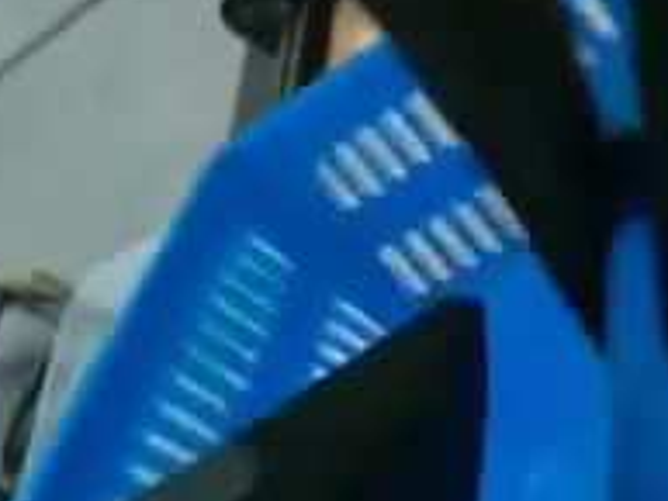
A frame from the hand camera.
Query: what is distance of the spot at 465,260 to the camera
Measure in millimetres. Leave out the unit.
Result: 239
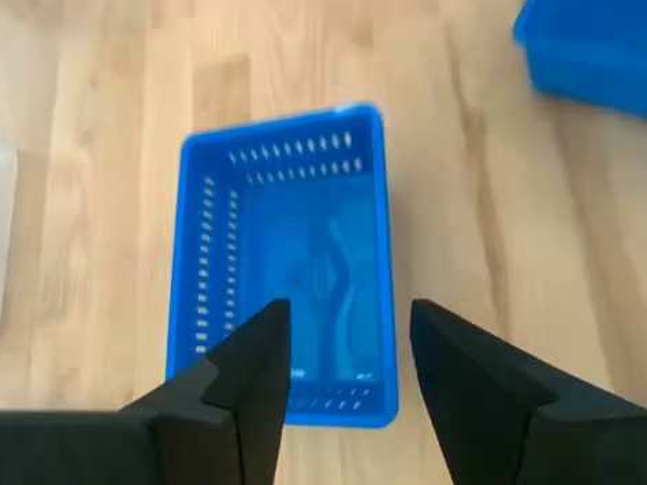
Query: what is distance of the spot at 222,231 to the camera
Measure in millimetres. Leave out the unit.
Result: 263
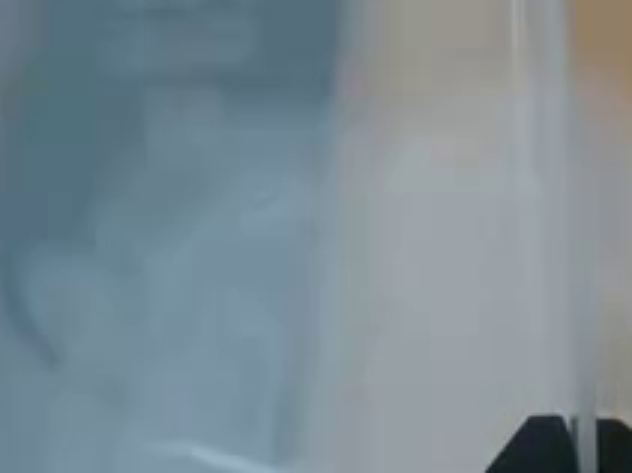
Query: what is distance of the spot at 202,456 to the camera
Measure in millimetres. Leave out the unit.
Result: 322
